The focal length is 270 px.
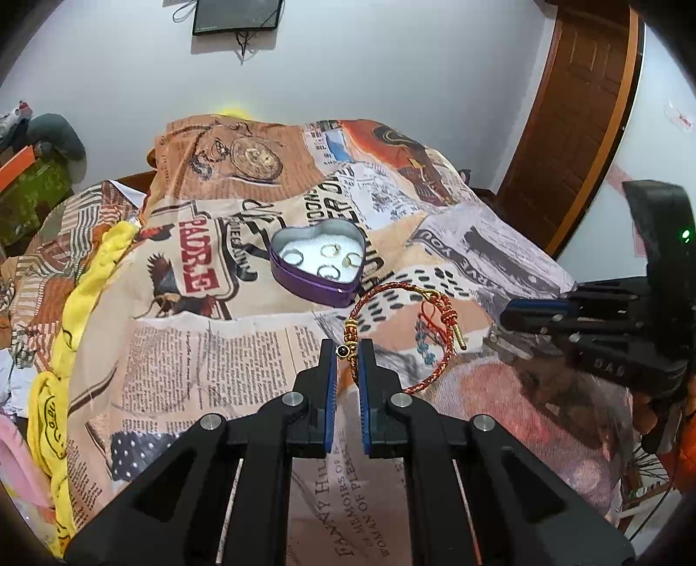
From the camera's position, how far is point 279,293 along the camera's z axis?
0.26m

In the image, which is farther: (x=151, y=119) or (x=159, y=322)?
(x=151, y=119)

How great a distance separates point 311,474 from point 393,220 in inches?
12.03

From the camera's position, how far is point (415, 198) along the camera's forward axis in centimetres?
46.1

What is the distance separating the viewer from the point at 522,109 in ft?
4.79

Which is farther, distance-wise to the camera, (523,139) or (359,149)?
(523,139)

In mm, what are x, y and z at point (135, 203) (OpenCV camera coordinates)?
(-678, -244, 620)

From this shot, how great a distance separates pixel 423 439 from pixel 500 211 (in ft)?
7.60

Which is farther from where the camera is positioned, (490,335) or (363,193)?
(363,193)

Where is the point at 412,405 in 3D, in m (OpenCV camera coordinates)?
(0.020, 0.039, 0.076)

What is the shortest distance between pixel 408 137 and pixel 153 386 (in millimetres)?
821

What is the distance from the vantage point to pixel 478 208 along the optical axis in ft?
1.46

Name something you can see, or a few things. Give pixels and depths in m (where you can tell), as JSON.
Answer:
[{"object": "heart tin", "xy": [317, 261], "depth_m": 0.265}, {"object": "red bracelet", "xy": [391, 330]}]

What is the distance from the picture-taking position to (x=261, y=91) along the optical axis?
3.356ft

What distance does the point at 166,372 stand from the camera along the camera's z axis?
0.17m

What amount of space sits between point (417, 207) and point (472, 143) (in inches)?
69.35

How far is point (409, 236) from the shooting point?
30.8 cm

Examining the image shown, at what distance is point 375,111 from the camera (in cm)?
129.5
